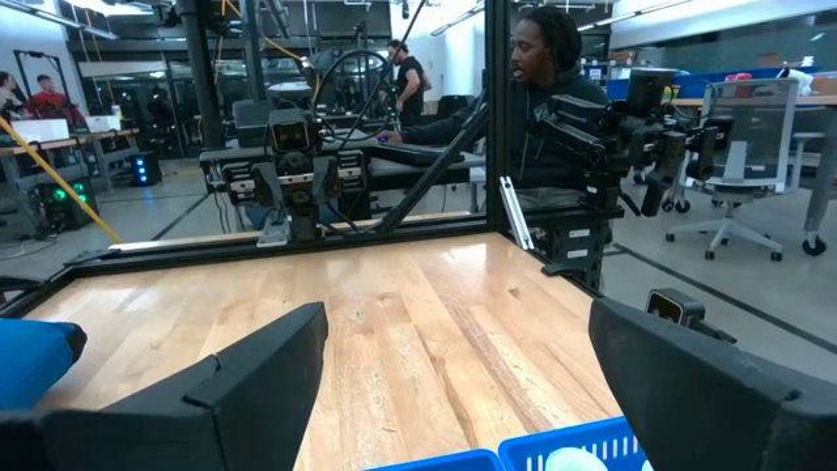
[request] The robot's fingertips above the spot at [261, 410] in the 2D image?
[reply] Yes.
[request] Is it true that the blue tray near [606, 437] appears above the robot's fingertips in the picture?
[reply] No.
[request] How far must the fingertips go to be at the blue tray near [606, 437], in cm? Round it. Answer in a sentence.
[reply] Measured from the fingertips, the blue tray near [606, 437] is 21 cm away.
